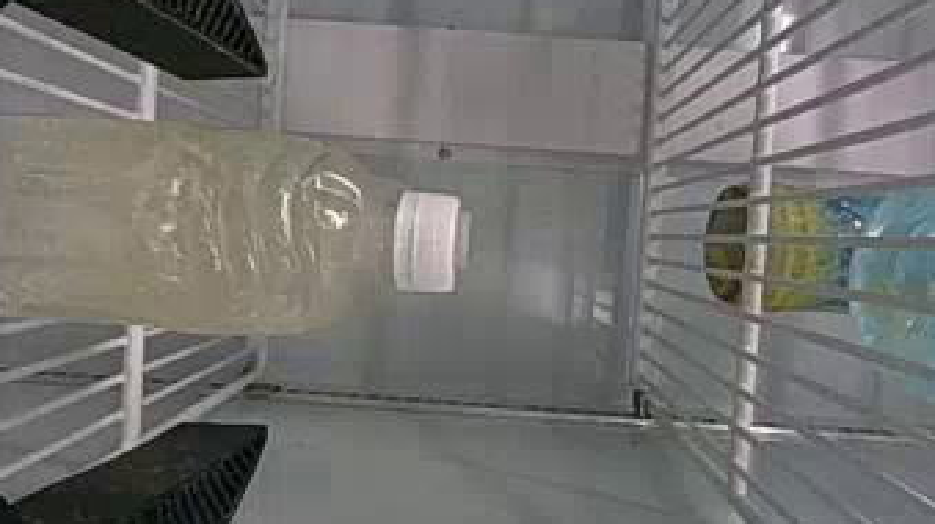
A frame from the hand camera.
### Tell me if the white cap seen at column 428, row 230 is wider than 32mm.
No.

### Guess the length of the white cap seen at column 428, row 230. I need it in mm.
29mm.

